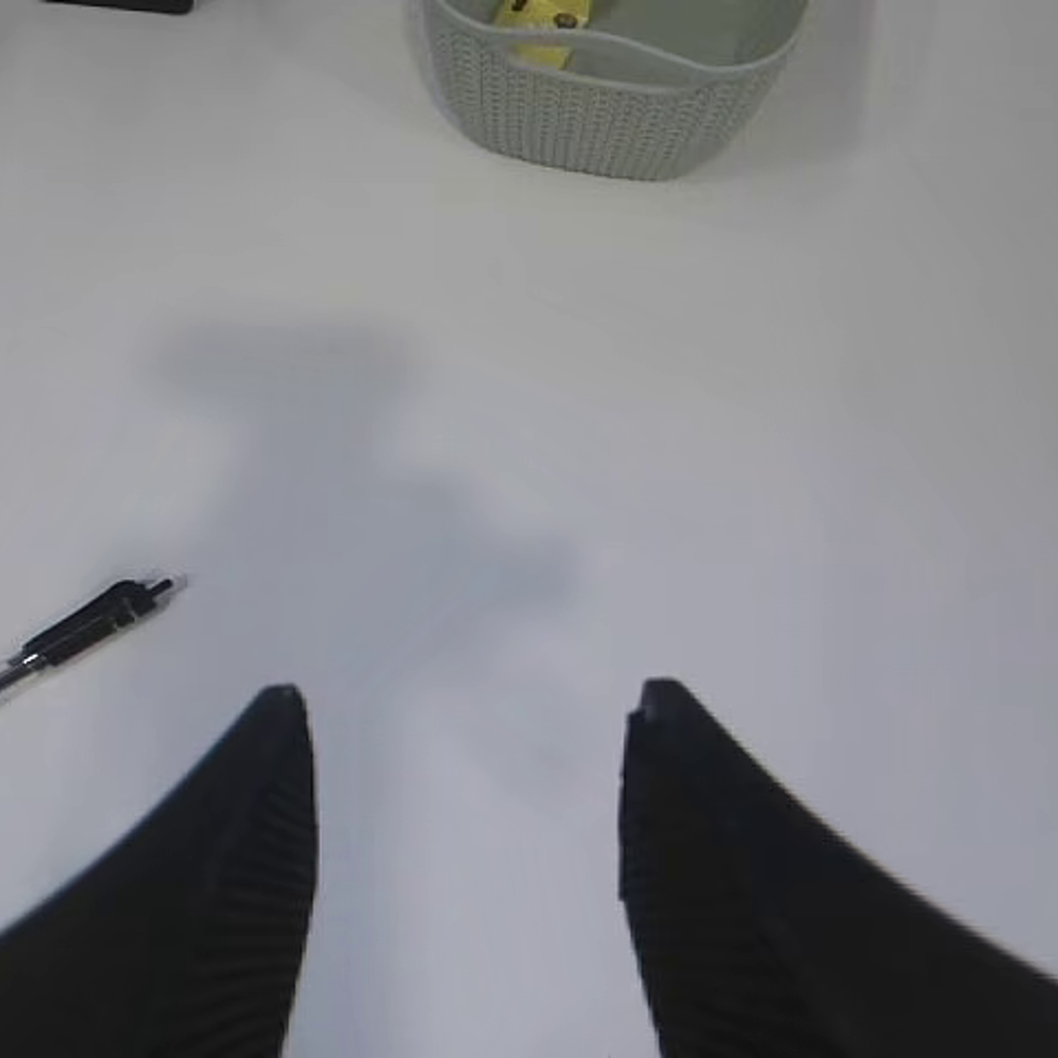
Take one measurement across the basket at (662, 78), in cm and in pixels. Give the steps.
Physical size ≈ 13.6 cm
Edges: (439, 90), (768, 90)
Apparent size = 768 - 439 = 329 px
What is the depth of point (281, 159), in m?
0.485
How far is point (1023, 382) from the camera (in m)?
0.457
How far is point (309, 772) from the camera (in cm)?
11.0
